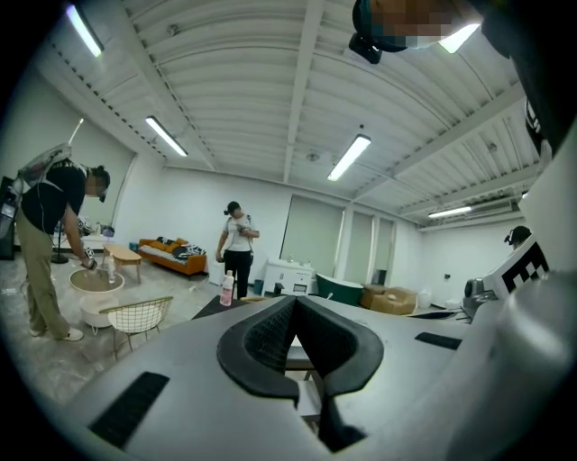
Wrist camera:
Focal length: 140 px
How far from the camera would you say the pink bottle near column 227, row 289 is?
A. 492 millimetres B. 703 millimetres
B.
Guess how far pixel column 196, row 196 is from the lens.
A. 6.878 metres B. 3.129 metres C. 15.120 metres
B.
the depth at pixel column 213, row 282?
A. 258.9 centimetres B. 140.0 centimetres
A.
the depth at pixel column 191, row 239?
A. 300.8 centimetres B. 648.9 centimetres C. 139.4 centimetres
A.
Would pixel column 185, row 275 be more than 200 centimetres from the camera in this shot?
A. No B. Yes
B.
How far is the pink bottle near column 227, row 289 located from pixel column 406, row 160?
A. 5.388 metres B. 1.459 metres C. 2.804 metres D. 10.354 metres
C.
